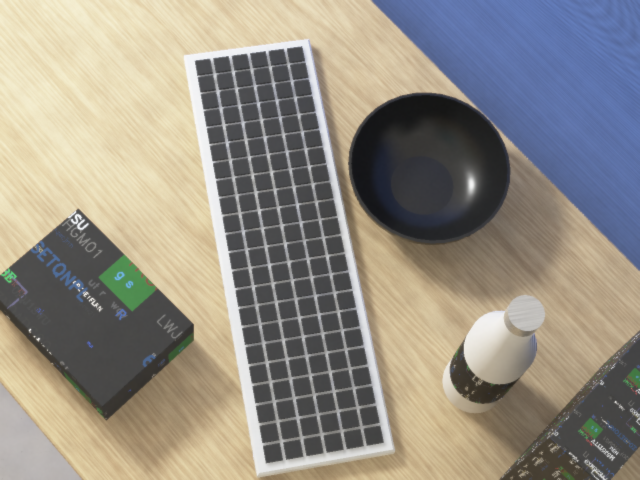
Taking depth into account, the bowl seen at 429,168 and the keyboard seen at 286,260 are 0.2 metres apart.
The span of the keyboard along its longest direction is 0.4 metres.
